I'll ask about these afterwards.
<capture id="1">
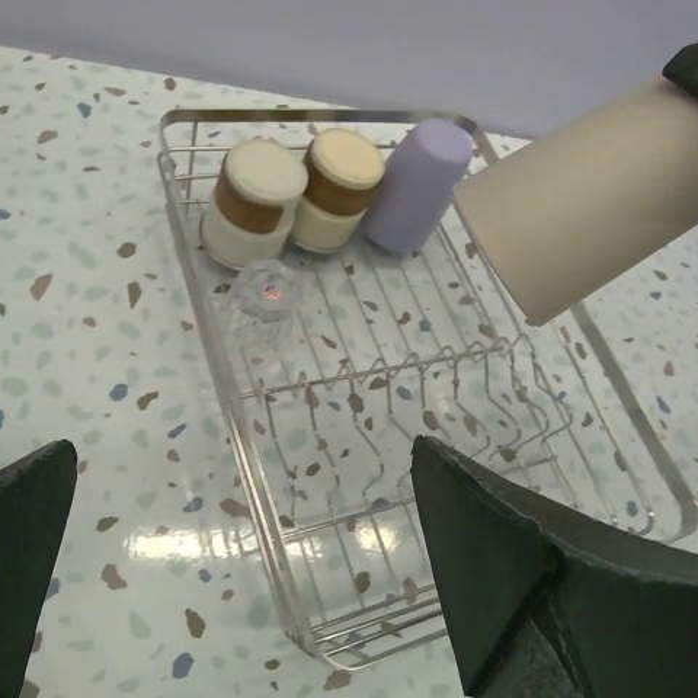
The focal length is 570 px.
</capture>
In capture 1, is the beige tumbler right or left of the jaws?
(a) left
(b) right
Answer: b
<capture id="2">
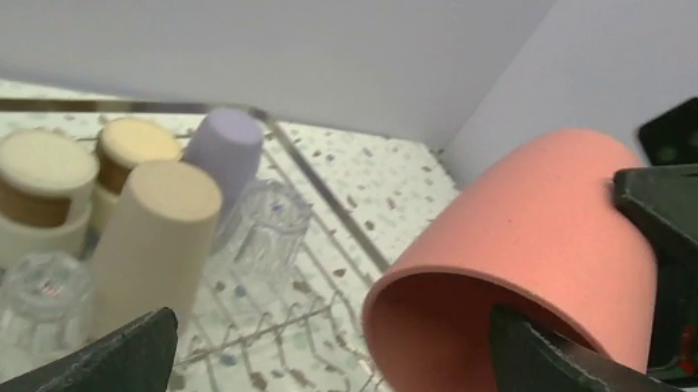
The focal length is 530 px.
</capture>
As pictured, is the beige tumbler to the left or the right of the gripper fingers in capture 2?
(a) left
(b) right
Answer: a
